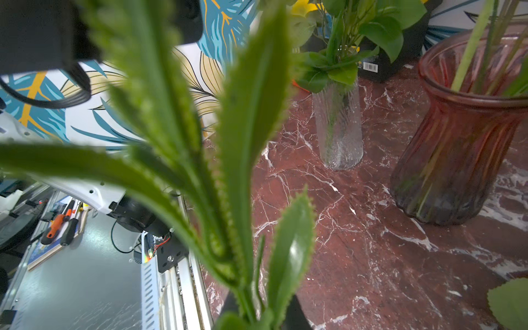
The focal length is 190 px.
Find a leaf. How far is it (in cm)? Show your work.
Position in the image: (296, 236)
Edges: (271, 254), (309, 262)
Apparent size = √((309 − 271)² + (262 − 254)²) = 39 px
Physical size ≈ 1.2 cm
Depth = focal length × physical size ÷ apparent size = 190 × 1.2 ÷ 39 = 5.8 cm
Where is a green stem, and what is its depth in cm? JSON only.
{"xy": [466, 63], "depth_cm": 17.0}
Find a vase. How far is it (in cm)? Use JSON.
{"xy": [336, 102], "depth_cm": 28.5}
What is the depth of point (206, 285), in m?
0.352
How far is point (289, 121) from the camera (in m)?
0.534
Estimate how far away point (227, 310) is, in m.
0.065
